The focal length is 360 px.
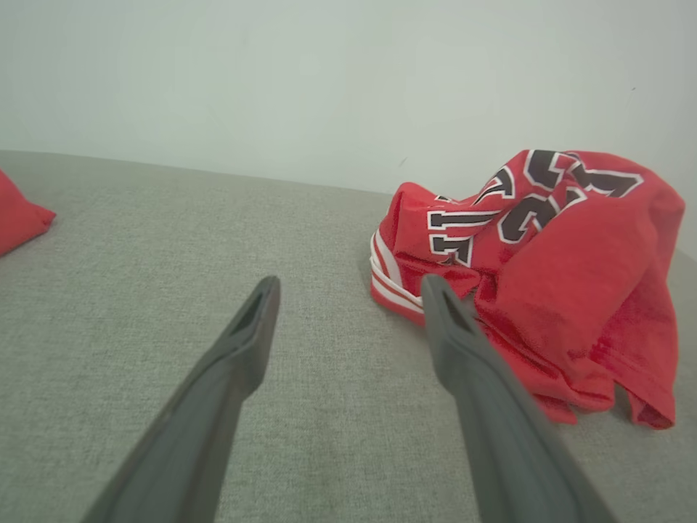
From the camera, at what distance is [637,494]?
18.4cm

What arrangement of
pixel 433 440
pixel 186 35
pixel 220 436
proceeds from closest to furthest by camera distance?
pixel 220 436 → pixel 433 440 → pixel 186 35

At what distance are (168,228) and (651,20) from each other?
31.37 inches

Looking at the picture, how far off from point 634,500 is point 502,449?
0.673 ft

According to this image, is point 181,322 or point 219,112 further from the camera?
point 219,112

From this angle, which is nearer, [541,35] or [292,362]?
[292,362]

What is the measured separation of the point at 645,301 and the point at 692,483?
11.5 centimetres

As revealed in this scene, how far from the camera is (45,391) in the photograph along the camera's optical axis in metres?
0.160

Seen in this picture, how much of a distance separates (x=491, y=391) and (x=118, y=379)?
0.595ft

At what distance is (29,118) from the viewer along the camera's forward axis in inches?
19.25

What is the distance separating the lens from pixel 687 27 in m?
0.576

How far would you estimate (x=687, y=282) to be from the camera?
0.425 metres

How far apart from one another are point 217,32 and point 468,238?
46.4 cm

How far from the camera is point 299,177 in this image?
0.603 meters

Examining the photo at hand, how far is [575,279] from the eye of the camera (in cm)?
18.7

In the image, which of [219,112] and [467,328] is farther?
[219,112]

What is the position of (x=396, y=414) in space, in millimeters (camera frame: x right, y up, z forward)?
(27, -85, 189)

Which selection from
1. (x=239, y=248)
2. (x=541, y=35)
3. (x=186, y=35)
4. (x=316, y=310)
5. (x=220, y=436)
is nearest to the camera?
(x=220, y=436)

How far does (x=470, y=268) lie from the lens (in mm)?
241

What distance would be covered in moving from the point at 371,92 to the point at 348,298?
42.0cm

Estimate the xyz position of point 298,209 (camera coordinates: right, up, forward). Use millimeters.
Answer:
(-50, 52, 357)

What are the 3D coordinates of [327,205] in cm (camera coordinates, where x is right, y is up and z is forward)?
(-2.2, 6.1, 38.2)

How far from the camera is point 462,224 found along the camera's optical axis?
225mm
